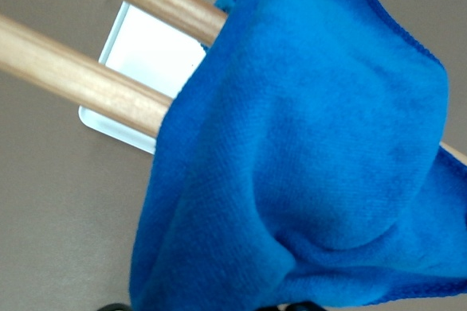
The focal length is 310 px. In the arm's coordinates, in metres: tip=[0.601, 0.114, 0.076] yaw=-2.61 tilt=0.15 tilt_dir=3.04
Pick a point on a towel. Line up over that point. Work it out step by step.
Towel: pixel (315, 166)
Spot straight below the gripper: (212, 221)
Error right in the picture: about 0.029 m
Error up in the picture: about 0.071 m
Picture right, in the arm's axes = (cos(yaw), sin(yaw)) = (cos(-2.61), sin(-2.61)) = (-0.862, -0.507)
Picture up, in the arm's axes = (-sin(yaw), cos(yaw)) = (0.507, -0.862)
Move = error right * picture right + error up * picture up = 0.029 * (-0.862, -0.507) + 0.071 * (0.507, -0.862) = (0.011, -0.076) m
Target = tip + move = (0.601, 0.114) + (0.011, -0.076) = (0.612, 0.038) m
Distance to move = sqrt(0.011^2 + (-0.076)^2) = 0.077 m
Lined up before moving (within 0.02 m)? 0.077 >= 0.02, so no
